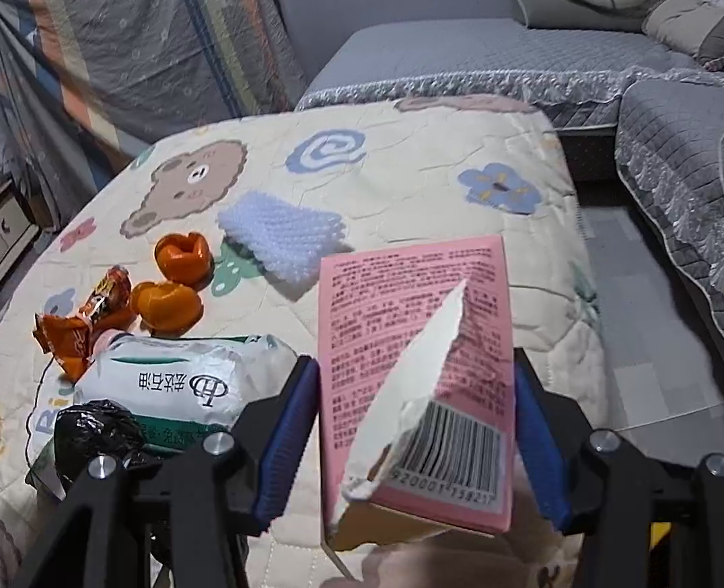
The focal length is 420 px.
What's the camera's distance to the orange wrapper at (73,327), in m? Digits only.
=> 0.303
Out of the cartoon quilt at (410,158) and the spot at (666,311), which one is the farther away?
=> spot at (666,311)
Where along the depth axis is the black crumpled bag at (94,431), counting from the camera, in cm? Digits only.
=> 18.0
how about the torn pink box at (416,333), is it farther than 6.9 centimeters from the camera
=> yes
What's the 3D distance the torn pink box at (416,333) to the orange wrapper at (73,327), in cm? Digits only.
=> 33.5
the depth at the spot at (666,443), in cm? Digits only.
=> 62.2
